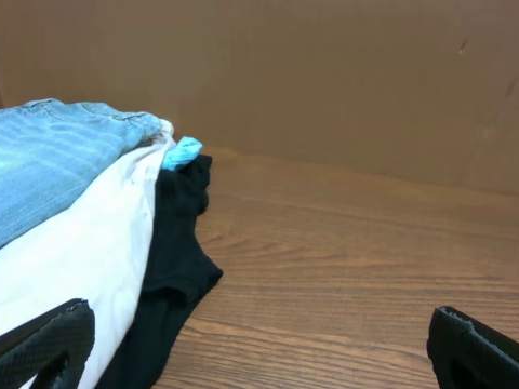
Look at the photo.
To grab the denim located at (11, 161), should the gripper move toward the left or right side of the image?
Left
The denim located at (11, 161) never gets reached by a sideways scan starting at the image centre if the scan goes which way, right or left?
Right
